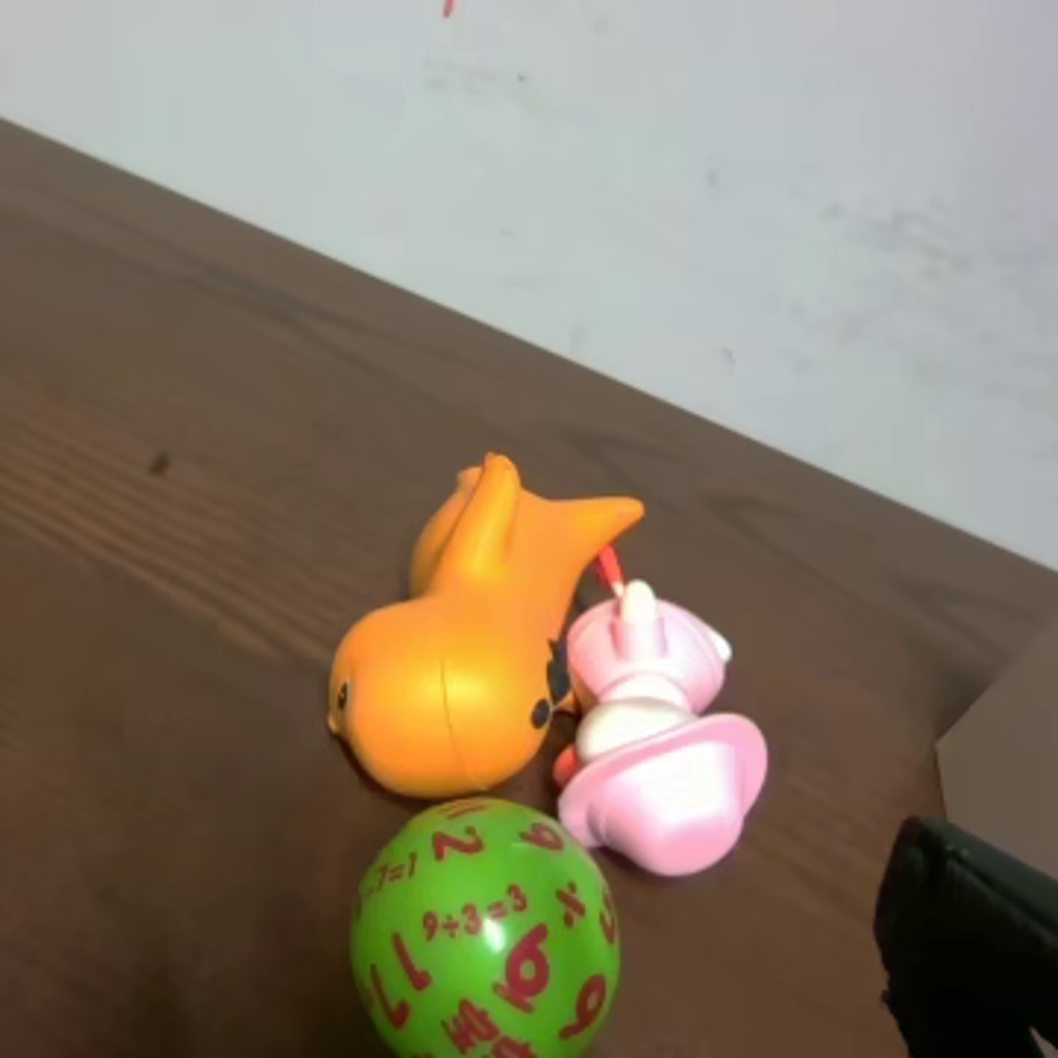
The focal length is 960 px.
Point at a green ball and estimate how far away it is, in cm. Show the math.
Location: (486, 950)
Edges: (354, 928), (615, 928)
Span in the image = 615 - 354 = 261 px
Actual span: about 6.2 cm
Distance from the camera = focal length * actual span / span in the image = 960 * 6.2 / 261 = 22.8 cm
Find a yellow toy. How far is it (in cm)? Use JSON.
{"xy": [448, 689], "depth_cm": 27.4}
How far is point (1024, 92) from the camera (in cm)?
47.5
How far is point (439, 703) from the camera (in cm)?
27.3
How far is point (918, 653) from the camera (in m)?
0.47
